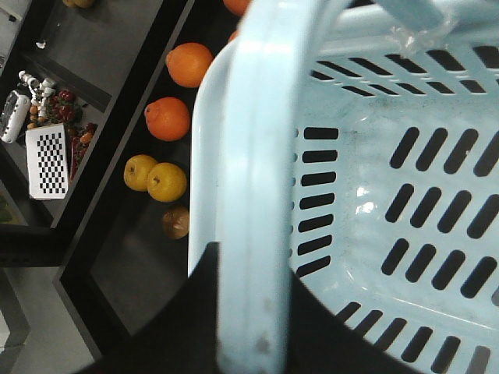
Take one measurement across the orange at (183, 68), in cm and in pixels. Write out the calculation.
True size ≈ 9.1 cm
Opposite edges: (176, 83), (197, 43)
Size in the image = sqrt((197 - 176)^2 + (83 - 43)^2) = 45 px
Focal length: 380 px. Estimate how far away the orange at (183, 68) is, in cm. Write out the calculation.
Depth = focal length * true size / size in the image = 380 * 9.1 / 45 = 76.8 cm
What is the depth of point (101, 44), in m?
1.110
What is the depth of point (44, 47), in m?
1.308
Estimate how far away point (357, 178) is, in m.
0.305
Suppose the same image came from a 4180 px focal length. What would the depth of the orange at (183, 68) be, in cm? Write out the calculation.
Depth = focal length * true size / size in the image = 4180 * 9.1 / 45 = 845.3 cm
